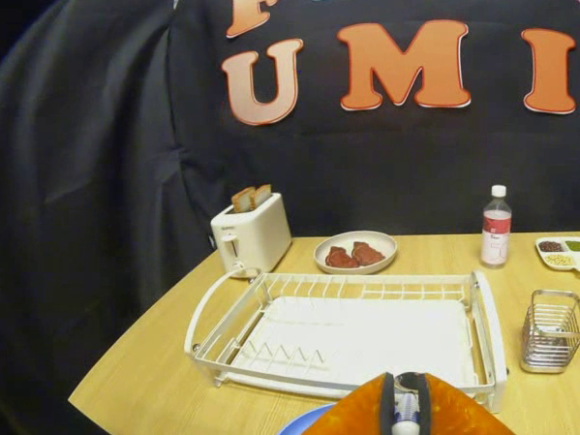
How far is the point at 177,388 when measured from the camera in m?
0.40

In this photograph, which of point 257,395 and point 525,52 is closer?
point 257,395

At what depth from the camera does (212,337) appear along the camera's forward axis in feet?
1.38

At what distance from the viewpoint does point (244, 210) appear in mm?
712

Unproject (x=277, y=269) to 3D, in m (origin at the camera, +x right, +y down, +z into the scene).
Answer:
(-0.032, 0.134, 0.722)

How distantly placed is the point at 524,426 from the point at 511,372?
96 mm

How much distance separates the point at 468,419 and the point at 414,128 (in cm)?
81.9

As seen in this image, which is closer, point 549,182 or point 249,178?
point 549,182

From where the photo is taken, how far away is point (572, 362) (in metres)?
0.24

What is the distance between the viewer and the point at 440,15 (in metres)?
0.62

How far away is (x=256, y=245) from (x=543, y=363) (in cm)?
57.6

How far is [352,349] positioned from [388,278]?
0.15m

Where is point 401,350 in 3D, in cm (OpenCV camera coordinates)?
(14.3, 21.1, 38.2)

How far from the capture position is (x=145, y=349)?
516 mm

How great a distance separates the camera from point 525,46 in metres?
0.55

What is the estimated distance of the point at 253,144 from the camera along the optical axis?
0.97 m

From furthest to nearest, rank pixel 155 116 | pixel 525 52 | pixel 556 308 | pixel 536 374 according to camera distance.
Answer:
pixel 155 116, pixel 525 52, pixel 556 308, pixel 536 374

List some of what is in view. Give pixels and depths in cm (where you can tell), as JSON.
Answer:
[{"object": "blue plate", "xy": [299, 425]}, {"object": "white dish rack", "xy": [345, 335], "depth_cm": 44.3}, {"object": "spoon", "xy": [406, 433], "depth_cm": 7.9}, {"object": "wire basket", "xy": [553, 329]}]
